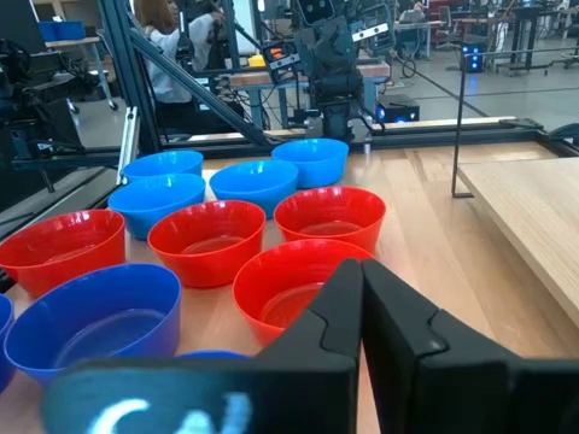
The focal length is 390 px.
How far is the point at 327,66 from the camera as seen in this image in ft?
1.823

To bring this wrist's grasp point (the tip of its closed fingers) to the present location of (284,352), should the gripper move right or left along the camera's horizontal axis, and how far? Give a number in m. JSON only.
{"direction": "left", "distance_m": 0.022}

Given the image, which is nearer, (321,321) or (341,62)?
(321,321)

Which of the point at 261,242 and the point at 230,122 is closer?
the point at 261,242

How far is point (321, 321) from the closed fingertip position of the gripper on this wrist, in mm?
43

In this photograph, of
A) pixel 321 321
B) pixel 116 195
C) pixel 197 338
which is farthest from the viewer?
pixel 116 195

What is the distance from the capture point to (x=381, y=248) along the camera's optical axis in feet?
1.313

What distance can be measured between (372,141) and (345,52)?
0.586 feet

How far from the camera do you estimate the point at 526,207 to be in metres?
0.350

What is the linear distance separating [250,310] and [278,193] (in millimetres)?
187

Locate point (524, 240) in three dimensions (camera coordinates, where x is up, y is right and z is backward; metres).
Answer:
(-0.020, 0.195, -0.304)

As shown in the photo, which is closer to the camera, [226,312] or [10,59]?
[226,312]

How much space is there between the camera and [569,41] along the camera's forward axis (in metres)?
3.366

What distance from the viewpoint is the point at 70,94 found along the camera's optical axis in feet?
2.804

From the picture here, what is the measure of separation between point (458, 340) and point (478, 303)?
0.945ft

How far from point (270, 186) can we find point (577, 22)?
4.251m

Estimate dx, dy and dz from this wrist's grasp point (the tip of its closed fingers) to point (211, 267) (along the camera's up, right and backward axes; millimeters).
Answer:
(-27, -92, -259)

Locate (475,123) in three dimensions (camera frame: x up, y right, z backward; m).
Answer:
(0.170, 0.338, -0.673)

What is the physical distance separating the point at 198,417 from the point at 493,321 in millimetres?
315

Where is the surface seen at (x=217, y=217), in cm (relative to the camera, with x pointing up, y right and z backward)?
(-0.1, -8.0, -45.2)

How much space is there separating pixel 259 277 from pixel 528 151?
49.1cm

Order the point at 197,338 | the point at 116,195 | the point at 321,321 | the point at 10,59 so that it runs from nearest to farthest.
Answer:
the point at 321,321, the point at 197,338, the point at 116,195, the point at 10,59

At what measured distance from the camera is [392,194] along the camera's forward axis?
0.510 meters

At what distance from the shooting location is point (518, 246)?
0.309m

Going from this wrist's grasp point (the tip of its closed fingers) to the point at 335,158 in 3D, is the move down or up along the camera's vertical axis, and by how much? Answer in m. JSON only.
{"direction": "up", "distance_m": 0.099}

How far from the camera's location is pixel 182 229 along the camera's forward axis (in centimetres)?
43.8

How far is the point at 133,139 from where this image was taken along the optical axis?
678 millimetres
